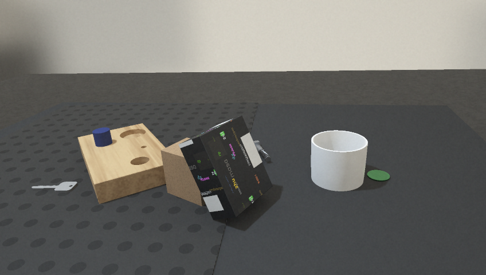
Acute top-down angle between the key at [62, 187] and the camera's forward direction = 85°
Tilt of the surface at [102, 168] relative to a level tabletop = 0°
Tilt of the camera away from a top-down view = 67°
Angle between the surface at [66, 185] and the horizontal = 1°
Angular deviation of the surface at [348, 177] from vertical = 2°
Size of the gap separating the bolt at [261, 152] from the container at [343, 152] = 5.8 centimetres
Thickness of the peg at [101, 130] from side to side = 2.2 centimetres
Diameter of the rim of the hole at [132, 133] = 3.7 centimetres
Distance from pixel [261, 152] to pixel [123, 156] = 17.8 centimetres
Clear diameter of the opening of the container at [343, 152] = 5.8 centimetres
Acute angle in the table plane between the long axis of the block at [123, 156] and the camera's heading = 28°
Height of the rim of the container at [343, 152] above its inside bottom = 4.2 centimetres
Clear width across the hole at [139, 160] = 2.3 centimetres
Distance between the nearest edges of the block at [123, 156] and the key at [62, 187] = 1.6 centimetres
